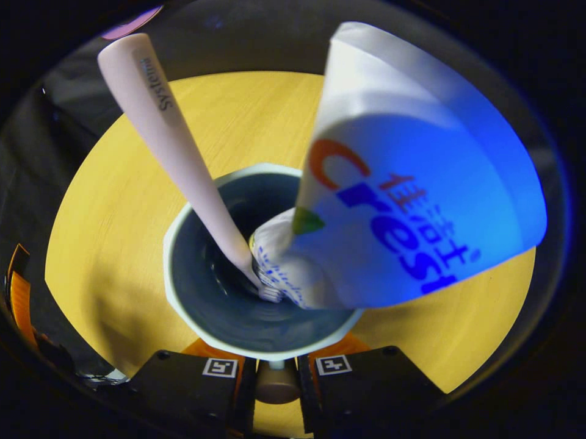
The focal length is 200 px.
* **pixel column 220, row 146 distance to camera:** 0.22 m.
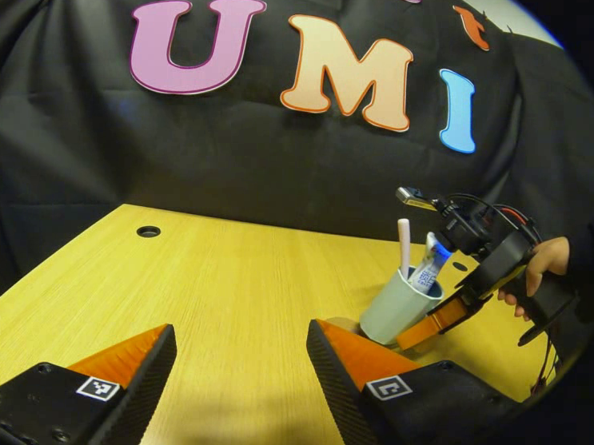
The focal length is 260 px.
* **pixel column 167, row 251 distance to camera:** 0.46 m.
